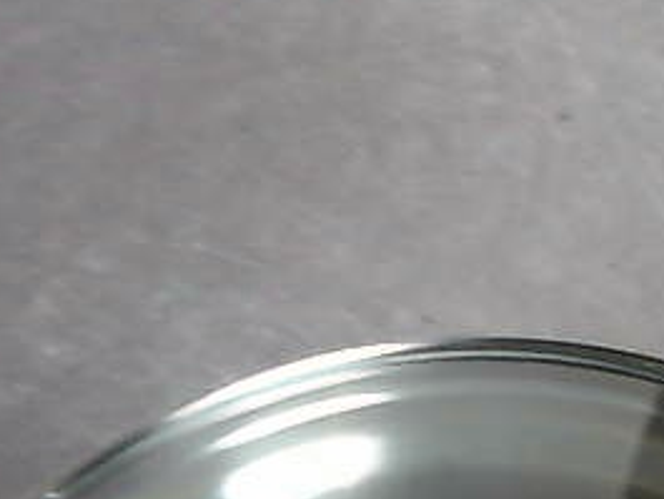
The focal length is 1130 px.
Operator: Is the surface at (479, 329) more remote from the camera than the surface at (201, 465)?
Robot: yes
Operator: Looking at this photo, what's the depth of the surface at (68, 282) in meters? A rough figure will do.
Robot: 0.42 metres
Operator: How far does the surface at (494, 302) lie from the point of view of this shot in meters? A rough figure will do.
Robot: 0.39 metres
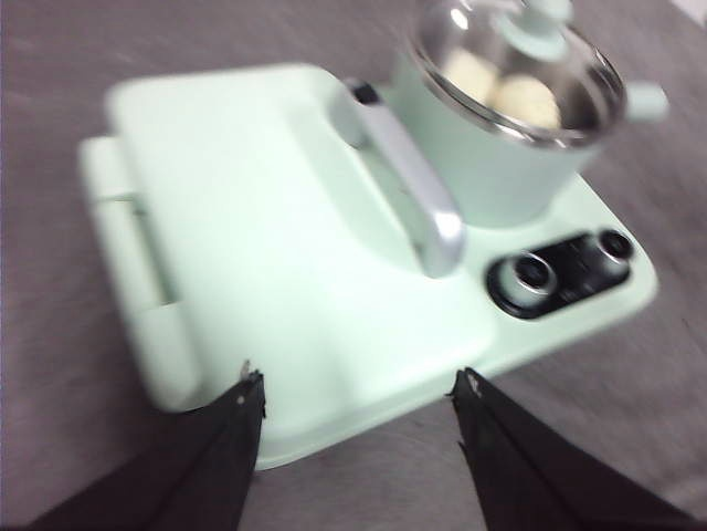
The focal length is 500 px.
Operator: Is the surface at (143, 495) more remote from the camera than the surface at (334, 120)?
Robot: no
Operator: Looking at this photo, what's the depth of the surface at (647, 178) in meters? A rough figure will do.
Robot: 0.56 metres
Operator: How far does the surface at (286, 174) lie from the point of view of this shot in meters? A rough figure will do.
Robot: 0.31 metres
